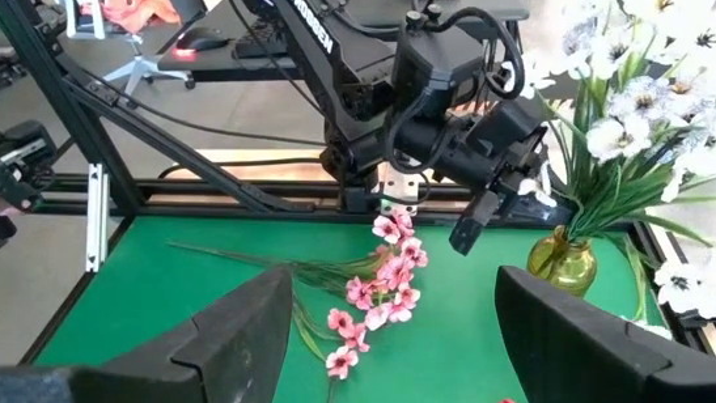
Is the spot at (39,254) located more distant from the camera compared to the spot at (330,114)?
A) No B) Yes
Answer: B
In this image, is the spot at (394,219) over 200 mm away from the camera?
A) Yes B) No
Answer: A
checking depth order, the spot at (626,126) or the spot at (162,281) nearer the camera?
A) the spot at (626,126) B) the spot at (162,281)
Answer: A
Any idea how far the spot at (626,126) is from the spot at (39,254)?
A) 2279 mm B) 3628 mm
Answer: A
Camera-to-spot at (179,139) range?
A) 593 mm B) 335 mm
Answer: A
